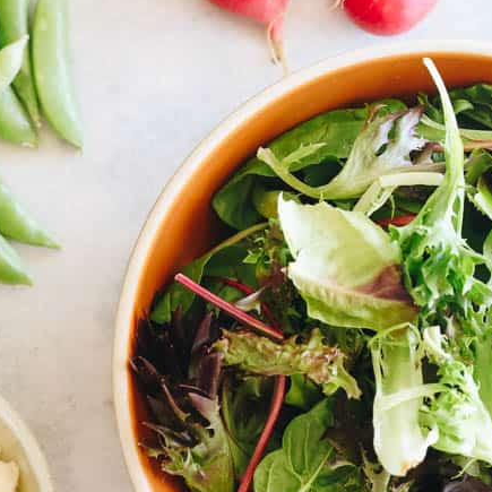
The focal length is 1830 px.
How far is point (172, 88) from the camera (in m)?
0.66
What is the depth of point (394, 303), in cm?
52.5
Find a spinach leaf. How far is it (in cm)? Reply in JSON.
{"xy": [292, 158], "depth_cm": 57.8}
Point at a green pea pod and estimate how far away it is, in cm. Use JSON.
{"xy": [18, 6], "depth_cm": 65.3}
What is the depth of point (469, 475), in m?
0.55
